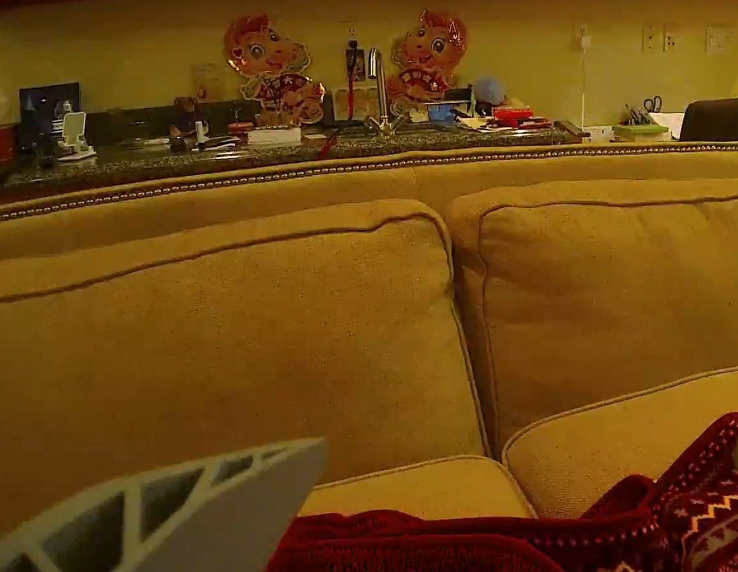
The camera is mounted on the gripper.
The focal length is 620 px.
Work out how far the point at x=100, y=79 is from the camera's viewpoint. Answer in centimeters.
The depth is 209.2 centimeters.

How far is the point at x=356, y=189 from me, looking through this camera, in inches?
Somewhere near 34.5 inches.

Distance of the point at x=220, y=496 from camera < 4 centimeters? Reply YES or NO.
NO.

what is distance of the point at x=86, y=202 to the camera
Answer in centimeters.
Its depth is about 87.7 centimeters.

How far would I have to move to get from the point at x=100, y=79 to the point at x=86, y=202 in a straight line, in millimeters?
Roughly 1427 millimeters in a straight line.

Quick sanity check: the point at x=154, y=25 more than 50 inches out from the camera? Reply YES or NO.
YES.

